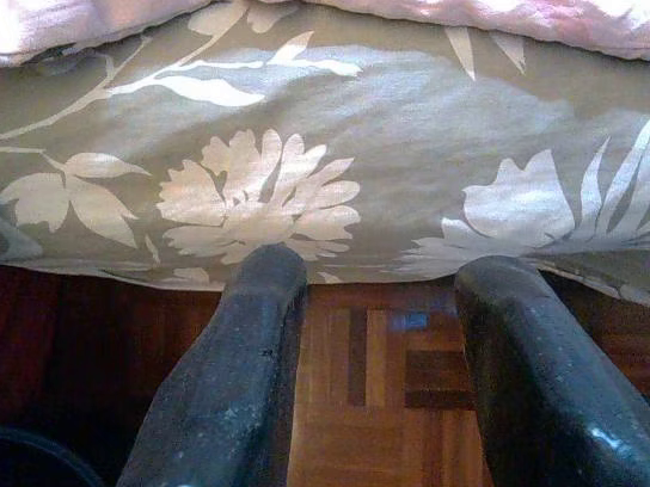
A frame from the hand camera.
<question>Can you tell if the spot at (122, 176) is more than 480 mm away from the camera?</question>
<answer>No</answer>
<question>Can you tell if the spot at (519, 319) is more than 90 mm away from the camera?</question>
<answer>No</answer>
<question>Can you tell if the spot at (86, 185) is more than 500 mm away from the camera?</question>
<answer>No</answer>
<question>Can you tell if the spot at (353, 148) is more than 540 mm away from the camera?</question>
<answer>No</answer>
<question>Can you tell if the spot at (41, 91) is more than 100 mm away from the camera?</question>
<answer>Yes</answer>
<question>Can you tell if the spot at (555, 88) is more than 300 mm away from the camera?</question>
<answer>No</answer>
